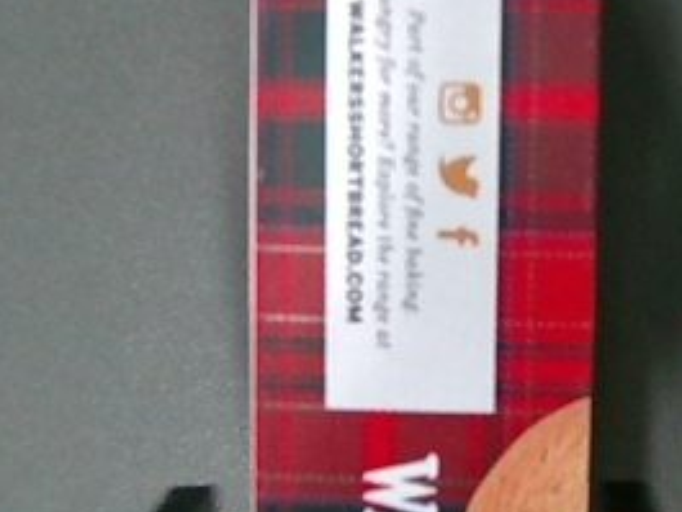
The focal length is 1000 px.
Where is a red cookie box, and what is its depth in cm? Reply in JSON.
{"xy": [428, 153], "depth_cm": 11.2}
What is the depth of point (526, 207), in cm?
11.3
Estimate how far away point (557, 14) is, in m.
0.111
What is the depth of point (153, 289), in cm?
19.8
